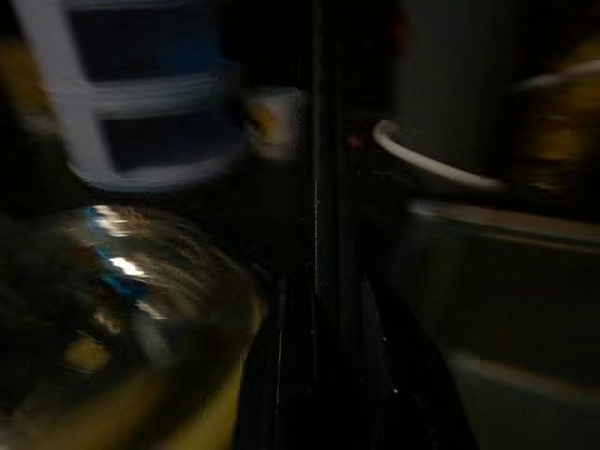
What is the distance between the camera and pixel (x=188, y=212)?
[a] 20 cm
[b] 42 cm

b

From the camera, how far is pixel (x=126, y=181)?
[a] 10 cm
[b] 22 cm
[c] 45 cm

c

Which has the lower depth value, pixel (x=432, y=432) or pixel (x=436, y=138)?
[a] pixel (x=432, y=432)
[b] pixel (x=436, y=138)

a

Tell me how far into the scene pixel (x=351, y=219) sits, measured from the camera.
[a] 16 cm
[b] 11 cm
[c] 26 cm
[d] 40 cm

b

